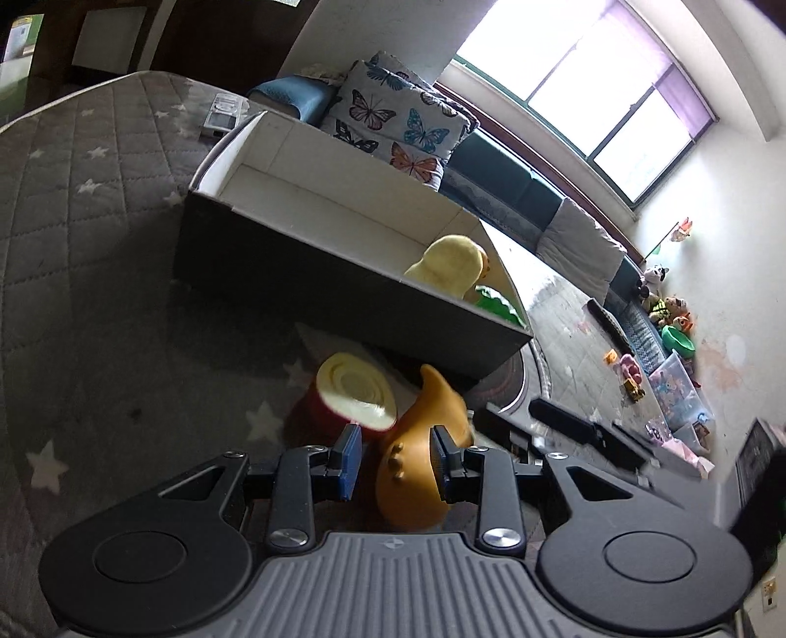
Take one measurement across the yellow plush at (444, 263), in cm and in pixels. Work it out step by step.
Actual span ≈ 4.6 cm
Opposite edges: (428, 248), (470, 287)
Apparent span = √((470 - 428)² + (287 - 248)²) = 57 px
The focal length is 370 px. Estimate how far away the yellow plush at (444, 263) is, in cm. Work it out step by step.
Distance = focal length · actual span / apparent span = 370 · 4.6 / 57 = 29.9 cm
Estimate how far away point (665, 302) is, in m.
1.972
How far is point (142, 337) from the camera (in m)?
0.175
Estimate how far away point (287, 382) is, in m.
0.216
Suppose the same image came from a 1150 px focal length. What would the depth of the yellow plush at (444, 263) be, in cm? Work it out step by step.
Distance = focal length · actual span / apparent span = 1150 · 4.6 / 57 = 92.8 cm
